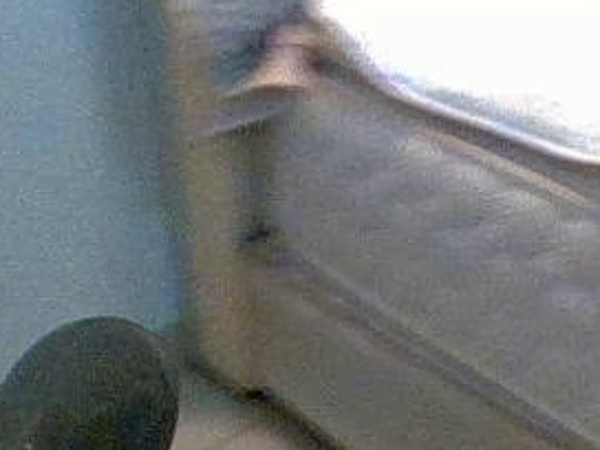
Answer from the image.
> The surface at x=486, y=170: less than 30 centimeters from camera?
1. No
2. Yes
1
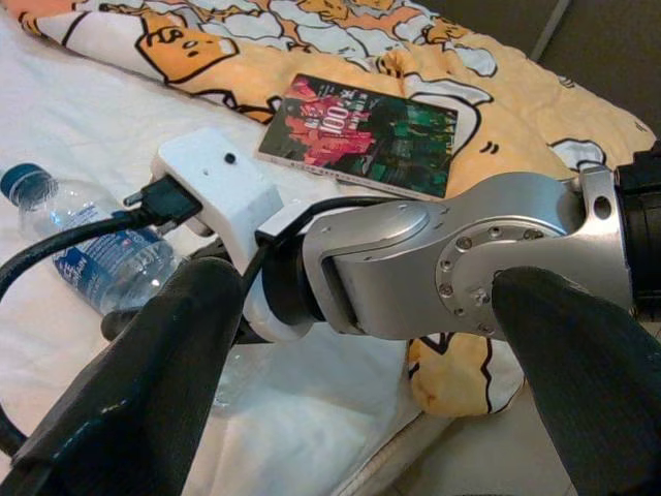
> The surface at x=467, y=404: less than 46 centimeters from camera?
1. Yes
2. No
1
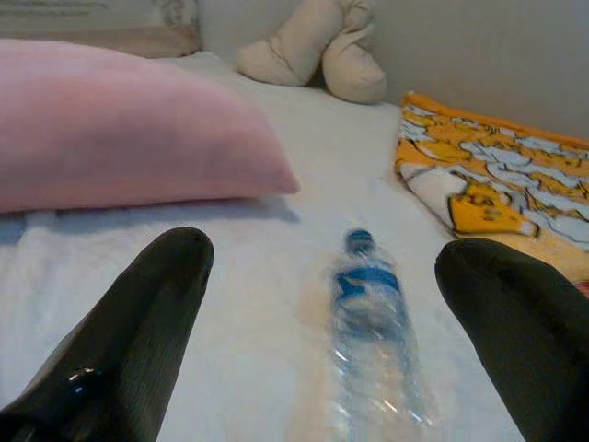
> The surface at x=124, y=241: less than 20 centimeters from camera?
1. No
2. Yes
1
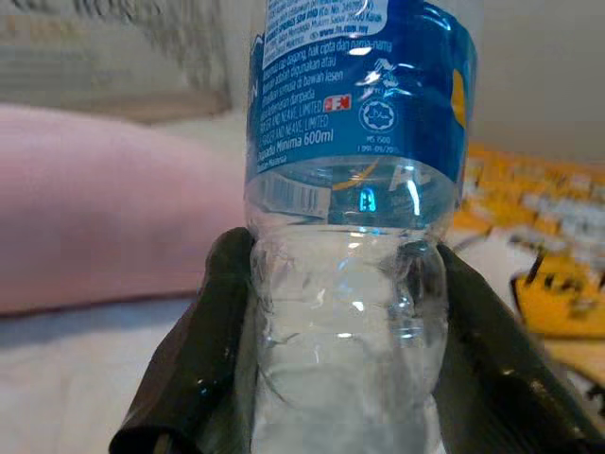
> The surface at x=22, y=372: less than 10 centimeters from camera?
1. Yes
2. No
2
